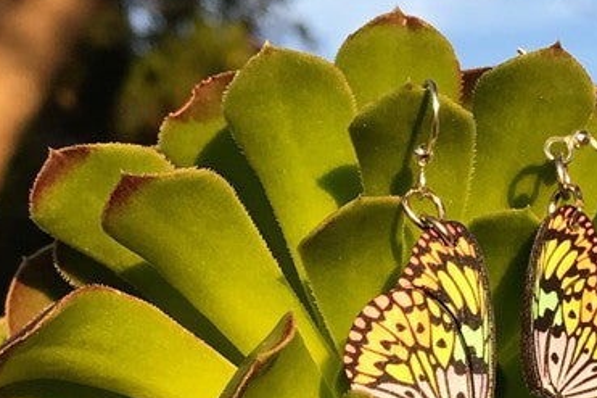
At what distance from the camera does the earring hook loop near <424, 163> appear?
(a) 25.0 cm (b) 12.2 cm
(a) 25.0 cm
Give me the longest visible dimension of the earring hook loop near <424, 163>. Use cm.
2.1 cm.
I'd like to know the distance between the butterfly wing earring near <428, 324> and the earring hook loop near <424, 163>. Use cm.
2.4 cm.
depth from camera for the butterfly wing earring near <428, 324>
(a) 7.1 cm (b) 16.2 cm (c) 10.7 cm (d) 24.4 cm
(d) 24.4 cm
